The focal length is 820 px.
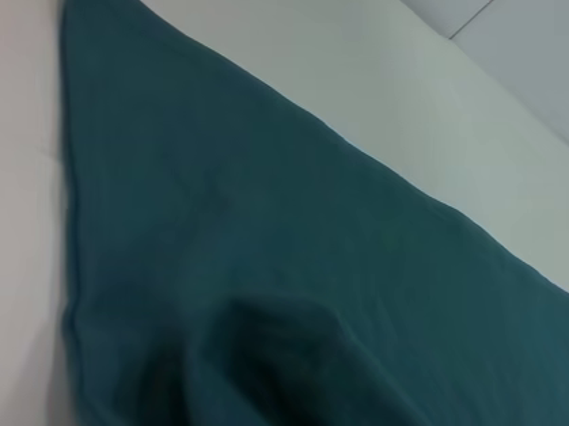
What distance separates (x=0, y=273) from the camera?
0.897 ft

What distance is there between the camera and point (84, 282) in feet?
0.952

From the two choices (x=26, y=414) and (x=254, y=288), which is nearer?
(x=26, y=414)

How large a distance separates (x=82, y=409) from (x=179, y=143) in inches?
6.58

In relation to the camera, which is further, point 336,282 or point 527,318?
point 527,318

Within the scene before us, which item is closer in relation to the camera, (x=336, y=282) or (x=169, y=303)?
(x=169, y=303)

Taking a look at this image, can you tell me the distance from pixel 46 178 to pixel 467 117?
1.871 feet

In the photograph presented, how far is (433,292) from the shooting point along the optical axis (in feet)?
1.620

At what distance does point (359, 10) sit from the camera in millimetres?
763

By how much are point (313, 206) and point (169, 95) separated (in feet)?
0.322

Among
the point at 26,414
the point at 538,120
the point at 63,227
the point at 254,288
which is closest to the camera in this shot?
the point at 26,414

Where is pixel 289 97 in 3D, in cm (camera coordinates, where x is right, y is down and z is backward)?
(0.4, -7.4, -52.6)

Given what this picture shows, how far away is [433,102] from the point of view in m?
0.756

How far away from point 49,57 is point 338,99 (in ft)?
0.845

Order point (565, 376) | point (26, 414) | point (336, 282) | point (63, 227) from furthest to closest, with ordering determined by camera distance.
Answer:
point (565, 376), point (336, 282), point (63, 227), point (26, 414)

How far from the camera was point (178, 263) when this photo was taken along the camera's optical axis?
335 millimetres

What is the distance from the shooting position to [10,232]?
0.944 feet

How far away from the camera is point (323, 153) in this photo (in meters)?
0.504

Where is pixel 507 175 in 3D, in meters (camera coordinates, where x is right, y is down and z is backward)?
(0.213, -0.036, -0.784)

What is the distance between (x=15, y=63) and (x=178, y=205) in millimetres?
88

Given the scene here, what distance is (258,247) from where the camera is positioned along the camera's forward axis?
1.261 ft

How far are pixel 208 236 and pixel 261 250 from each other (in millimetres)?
34

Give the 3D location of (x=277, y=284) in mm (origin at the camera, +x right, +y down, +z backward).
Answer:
(-3, 33, -377)
